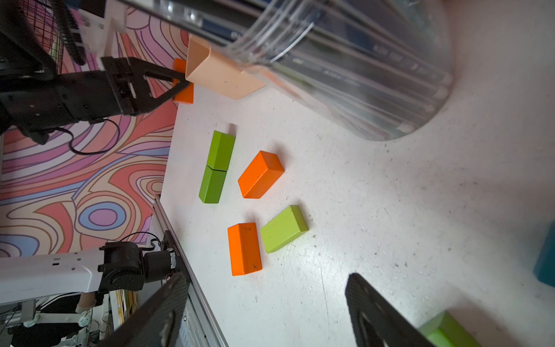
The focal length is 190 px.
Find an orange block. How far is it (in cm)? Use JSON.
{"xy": [264, 170], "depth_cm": 23.6}
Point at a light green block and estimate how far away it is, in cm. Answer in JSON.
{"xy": [286, 227], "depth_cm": 22.0}
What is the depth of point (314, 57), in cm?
8.0
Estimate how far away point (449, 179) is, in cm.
13.4
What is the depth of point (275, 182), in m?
0.26
